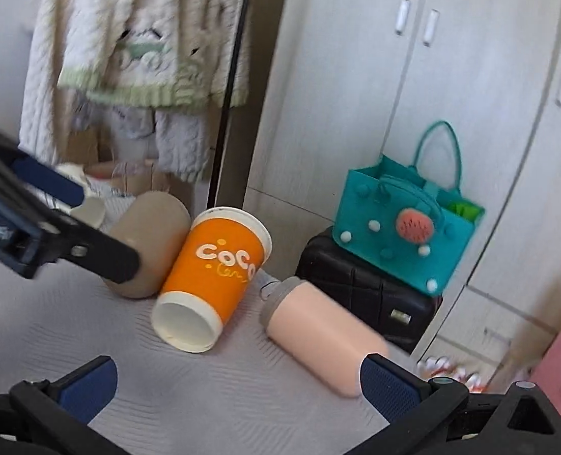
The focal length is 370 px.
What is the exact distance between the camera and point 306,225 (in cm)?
108.9

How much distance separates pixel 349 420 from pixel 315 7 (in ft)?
3.07

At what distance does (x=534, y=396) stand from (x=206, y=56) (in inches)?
39.77

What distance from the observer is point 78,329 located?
29.4 centimetres

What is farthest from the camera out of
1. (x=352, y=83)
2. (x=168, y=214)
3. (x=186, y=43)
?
(x=352, y=83)

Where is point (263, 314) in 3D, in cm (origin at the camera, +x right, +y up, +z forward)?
(-1.5, -7.7, 33.1)

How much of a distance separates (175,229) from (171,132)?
847 mm

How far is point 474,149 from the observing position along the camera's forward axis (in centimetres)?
82.8

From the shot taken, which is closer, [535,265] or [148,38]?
[148,38]

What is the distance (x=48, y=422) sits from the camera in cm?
5.8

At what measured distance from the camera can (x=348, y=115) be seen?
93.9 cm

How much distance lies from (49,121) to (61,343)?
865 millimetres

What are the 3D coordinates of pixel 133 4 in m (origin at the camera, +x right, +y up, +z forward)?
(-0.298, 0.498, 0.682)

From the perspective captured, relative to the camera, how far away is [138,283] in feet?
1.08

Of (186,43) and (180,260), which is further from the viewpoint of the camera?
(186,43)

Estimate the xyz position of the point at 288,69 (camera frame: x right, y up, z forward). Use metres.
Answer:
(0.031, 0.425, 0.961)

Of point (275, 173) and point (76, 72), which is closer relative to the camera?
point (76, 72)

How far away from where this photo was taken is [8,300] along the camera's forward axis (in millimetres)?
295

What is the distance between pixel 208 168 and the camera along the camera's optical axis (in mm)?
1273

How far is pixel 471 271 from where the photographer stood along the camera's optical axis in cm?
92.2

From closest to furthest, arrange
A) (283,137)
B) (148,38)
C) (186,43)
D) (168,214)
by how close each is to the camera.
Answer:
(168,214)
(148,38)
(186,43)
(283,137)

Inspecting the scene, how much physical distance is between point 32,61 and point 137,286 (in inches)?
34.82

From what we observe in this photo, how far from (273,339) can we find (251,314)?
1.81 inches
